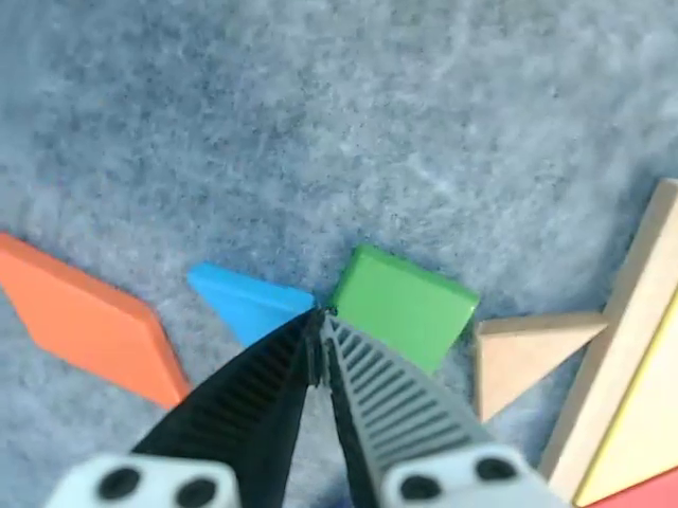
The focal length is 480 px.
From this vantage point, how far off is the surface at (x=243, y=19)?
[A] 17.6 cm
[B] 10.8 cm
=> [B]
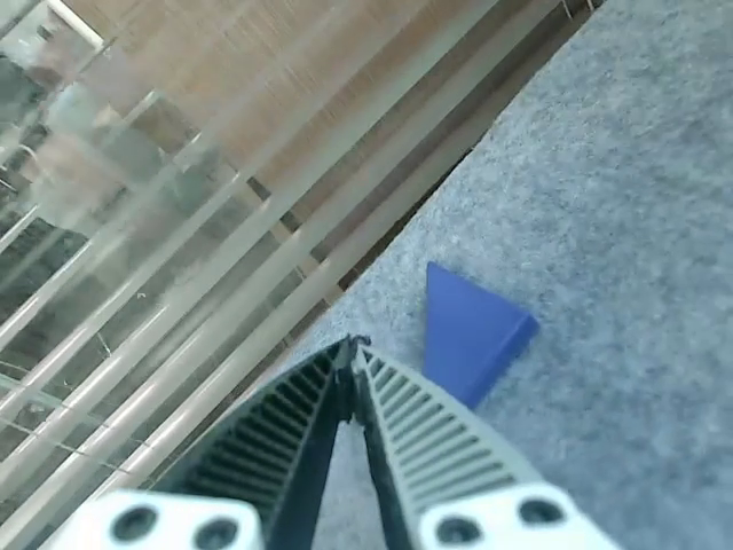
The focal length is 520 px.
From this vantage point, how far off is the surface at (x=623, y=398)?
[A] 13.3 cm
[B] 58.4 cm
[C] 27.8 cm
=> [A]
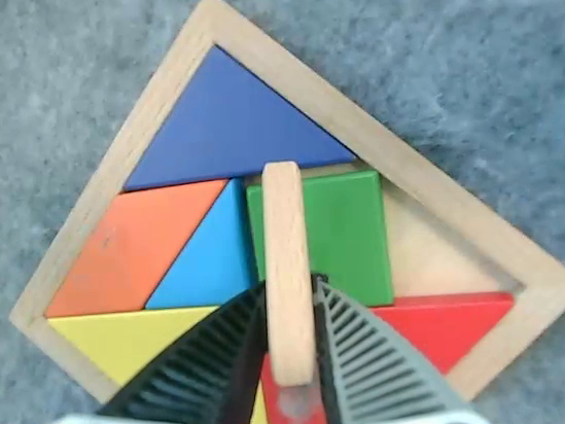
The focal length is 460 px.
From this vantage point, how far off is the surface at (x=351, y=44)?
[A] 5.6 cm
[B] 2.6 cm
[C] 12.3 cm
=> [C]
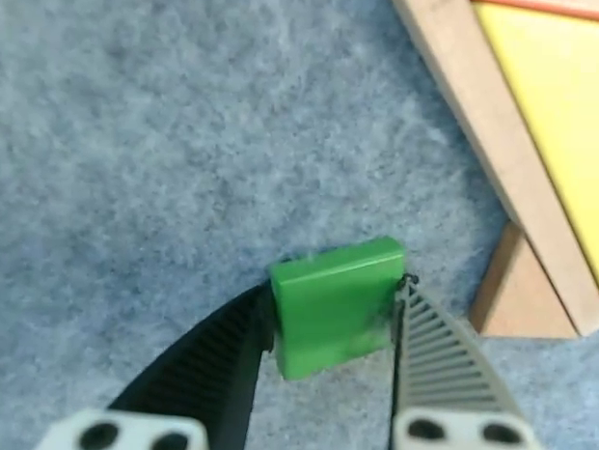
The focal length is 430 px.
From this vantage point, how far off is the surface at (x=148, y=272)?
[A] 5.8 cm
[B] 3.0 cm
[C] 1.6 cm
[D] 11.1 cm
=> [D]
